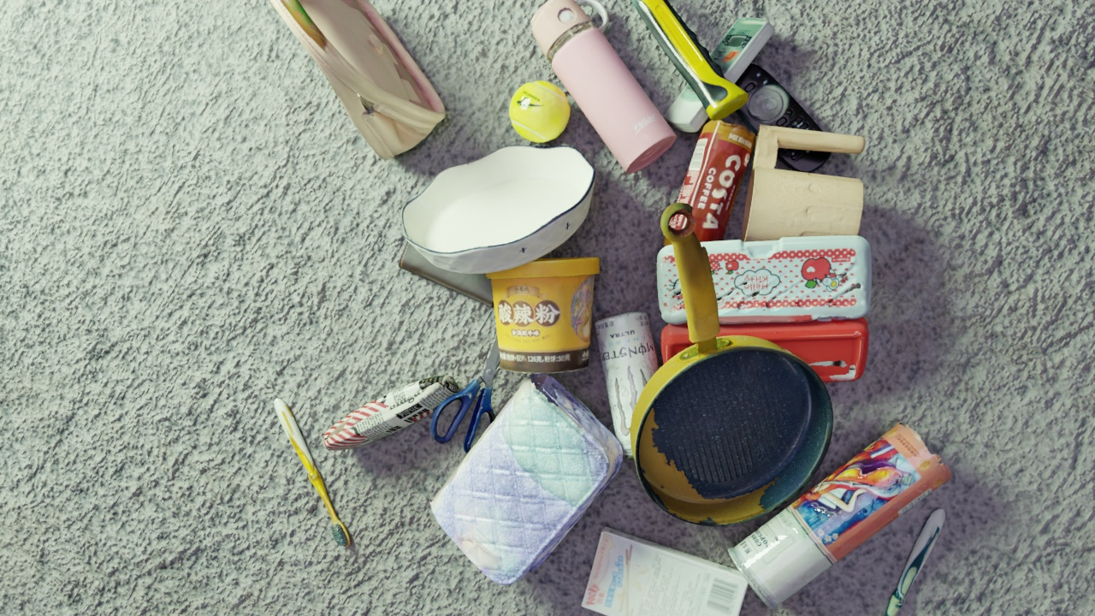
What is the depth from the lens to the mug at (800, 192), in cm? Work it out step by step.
Opposite edges: (748, 188), (863, 188)
Actual size across the line of sight ≈ 11.5 cm
Size in pixels = 863 - 748 = 115 px
Focal length ≈ 780 px
Distance = focal length × actual size / size in pixels = 780 × 11.5 / 115 = 78.0 cm
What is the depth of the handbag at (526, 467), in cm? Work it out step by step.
Opposite edges: (586, 407), (466, 557)
Actual size across the line of sight ≈ 20.0 cm
Size in pixels = √((586 - 466)² + (557 - 407)²) = 192 px
Distance = focal length × actual size / size in pixels = 780 × 20.0 / 192 = 81.2 cm
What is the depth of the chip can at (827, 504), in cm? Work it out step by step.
Opposite edges: (746, 580), (927, 446)
Actual size across the line of sight ≈ 22.0 cm
Size in pixels = √((927 - 746)² + (580 - 446)²) = 225 px
Distance = focal length × actual size / size in pixels = 780 × 22.0 / 225 = 76.3 cm
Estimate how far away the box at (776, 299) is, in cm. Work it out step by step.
Opposite edges: (658, 305), (871, 305)
Actual size across the line of sight ≈ 21.0 cm
Size in pixels = 871 - 658 = 213 px
Distance = focal length × actual size / size in pixels = 780 × 21.0 / 213 = 76.9 cm
